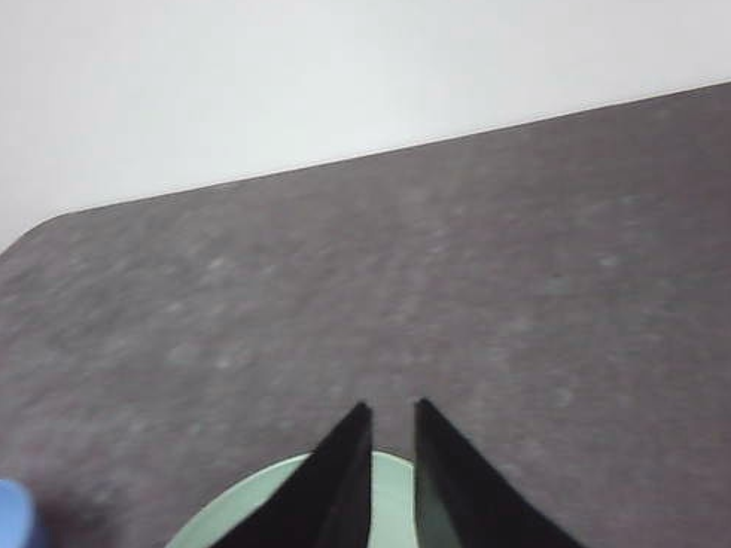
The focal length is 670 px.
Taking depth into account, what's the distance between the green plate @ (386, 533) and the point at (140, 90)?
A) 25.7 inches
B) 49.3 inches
A) 25.7 inches

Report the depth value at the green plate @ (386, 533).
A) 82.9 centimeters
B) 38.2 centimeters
B) 38.2 centimeters

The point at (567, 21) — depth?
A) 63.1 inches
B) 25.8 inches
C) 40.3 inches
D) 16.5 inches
B) 25.8 inches

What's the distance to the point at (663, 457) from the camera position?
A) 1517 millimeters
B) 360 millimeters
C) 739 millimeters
B) 360 millimeters

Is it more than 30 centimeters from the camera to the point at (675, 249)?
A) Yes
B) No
A) Yes

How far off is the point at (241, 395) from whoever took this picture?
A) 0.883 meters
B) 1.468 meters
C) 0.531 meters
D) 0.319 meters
C) 0.531 meters

